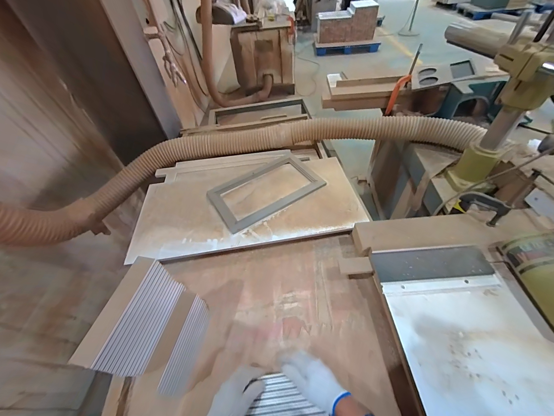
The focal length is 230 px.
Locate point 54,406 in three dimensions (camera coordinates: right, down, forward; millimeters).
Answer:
(-929, 828, 974)

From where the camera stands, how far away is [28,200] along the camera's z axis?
3.342 ft

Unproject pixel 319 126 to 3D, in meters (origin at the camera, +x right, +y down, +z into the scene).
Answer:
(0.216, -0.416, 1.192)

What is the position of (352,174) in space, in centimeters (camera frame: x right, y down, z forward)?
(78.3, -34.9, 240.6)

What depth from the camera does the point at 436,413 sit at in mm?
445

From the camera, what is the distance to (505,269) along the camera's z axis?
0.618m

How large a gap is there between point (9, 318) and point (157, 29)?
1.392m

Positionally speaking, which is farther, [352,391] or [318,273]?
[318,273]

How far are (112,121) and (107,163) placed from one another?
286 millimetres

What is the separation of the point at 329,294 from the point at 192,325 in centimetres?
39.9

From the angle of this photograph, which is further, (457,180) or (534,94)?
(457,180)

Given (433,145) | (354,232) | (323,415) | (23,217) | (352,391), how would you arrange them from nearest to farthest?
(323,415)
(352,391)
(354,232)
(23,217)
(433,145)

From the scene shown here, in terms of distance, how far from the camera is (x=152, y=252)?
2.640 feet

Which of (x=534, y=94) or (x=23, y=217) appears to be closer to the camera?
(x=534, y=94)

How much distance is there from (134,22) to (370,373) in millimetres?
1576

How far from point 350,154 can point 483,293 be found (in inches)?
78.63

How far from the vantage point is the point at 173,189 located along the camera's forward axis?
3.301ft

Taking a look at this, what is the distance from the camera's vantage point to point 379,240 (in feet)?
2.194

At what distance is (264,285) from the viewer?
755 mm

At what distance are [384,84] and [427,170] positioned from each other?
607 mm

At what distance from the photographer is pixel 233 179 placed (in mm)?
1018

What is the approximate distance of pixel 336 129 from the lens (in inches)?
46.81

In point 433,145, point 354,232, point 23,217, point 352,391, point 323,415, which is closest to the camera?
point 323,415
